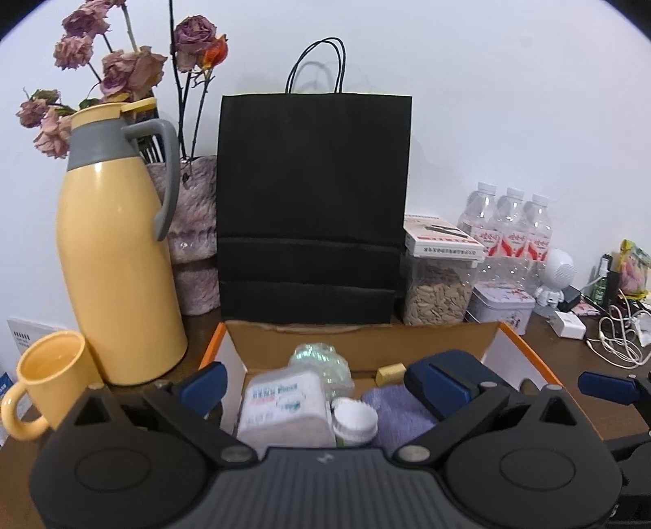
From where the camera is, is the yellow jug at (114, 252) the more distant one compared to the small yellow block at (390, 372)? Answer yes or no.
no
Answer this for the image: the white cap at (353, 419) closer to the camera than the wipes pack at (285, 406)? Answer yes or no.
no
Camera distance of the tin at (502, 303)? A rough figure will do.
40 cm
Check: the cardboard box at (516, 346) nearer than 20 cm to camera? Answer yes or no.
no
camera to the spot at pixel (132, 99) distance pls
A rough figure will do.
24 cm
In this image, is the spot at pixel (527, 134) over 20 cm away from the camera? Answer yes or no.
yes
